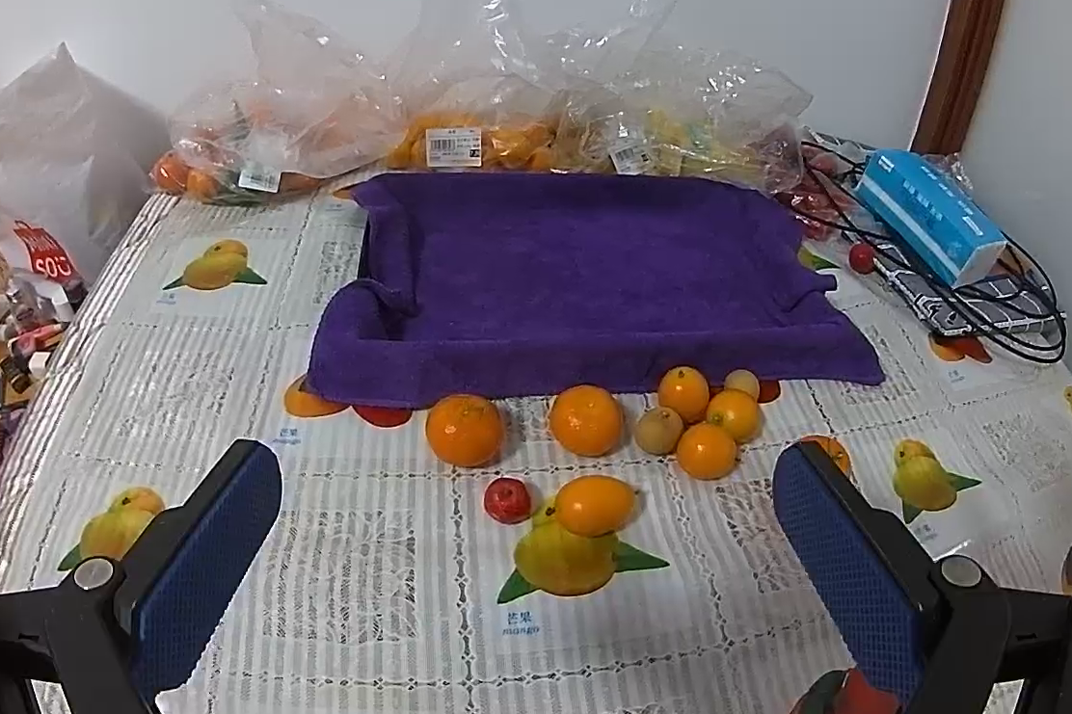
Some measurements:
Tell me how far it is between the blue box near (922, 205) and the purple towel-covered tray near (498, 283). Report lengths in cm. 41.1 cm
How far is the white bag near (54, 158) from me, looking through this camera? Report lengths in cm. 45.7 cm
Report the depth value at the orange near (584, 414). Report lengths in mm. 316 mm
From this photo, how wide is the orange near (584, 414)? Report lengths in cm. 4.1 cm
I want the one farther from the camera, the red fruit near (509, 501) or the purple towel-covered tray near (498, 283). the purple towel-covered tray
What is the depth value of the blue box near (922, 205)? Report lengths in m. 0.478 m
